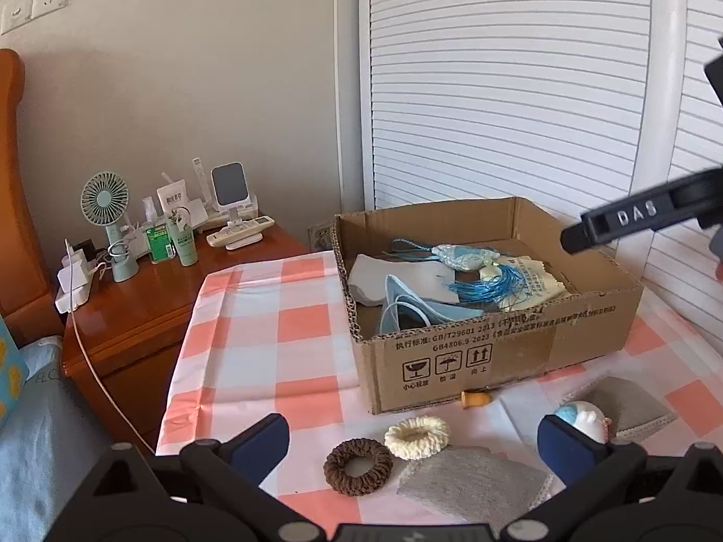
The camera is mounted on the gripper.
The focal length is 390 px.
Would the round plush toy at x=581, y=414 be cut away before the middle if you cropped the photo bit by bit from its right side?
A: no B: yes
B
Suppose a haze effect is added that grows stronger toward the bottom of the picture; which of the blue face mask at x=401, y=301 or the brown scrunchie at x=352, y=449 looks hazier?
A: the blue face mask B: the brown scrunchie
B
If you kept only the pixel columns with index above width / 2, would the round plush toy still be visible?
A: yes B: no
A
If the photo were rotated a quarter turn counterclockwise, would the grey cloth at x=474, y=485 end up nearer the bottom or top?
A: bottom B: top
B
Which half of the picture would contain the part of the grey cloth at x=474, y=485, left or right, after a flip that keeps the top and bottom edges where they are?
A: right B: left
B
